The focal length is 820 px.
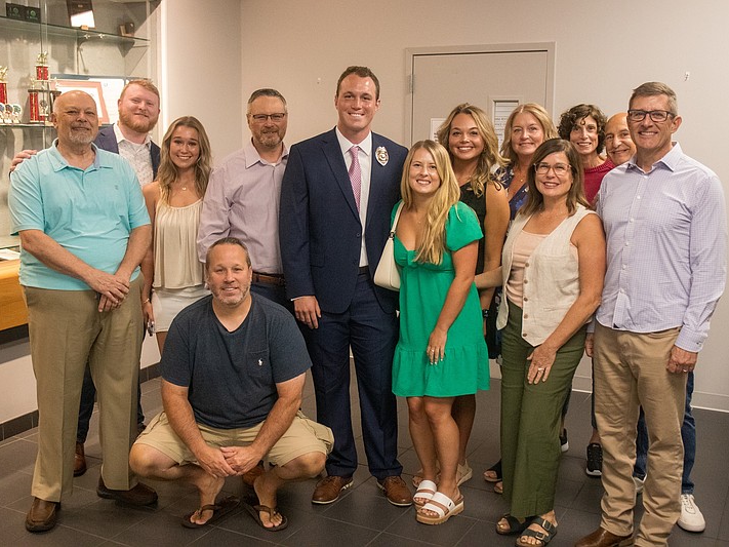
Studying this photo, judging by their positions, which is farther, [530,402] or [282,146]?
[282,146]

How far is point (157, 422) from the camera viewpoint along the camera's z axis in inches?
126

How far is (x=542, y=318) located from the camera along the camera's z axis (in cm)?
291

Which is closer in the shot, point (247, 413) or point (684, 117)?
point (247, 413)

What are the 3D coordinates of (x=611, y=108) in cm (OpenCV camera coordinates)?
(142, -95, 472)

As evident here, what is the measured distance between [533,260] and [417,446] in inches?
36.8

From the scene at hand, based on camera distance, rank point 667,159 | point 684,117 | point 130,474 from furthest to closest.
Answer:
point 684,117 > point 130,474 > point 667,159

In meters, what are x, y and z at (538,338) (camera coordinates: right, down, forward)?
(0.62, 0.23, 2.92)

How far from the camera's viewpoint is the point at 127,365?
3242mm

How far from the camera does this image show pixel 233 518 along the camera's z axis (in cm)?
322

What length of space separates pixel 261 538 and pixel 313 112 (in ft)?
10.9

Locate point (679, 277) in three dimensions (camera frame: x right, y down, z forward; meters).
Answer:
(1.04, 0.01, 2.71)

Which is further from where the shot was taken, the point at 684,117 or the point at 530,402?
the point at 684,117

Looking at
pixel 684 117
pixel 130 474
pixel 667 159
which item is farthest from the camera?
pixel 684 117

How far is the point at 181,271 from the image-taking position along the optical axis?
3504 millimetres

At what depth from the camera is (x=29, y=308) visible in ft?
10.2

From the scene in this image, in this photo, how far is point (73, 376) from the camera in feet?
10.3

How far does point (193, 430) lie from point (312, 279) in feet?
2.47

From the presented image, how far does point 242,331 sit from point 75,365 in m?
0.67

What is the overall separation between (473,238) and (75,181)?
1.50 metres

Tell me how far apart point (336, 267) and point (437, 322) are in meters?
0.46

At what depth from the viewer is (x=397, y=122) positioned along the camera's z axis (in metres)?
5.38

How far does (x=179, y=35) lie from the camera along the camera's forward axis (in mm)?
5187
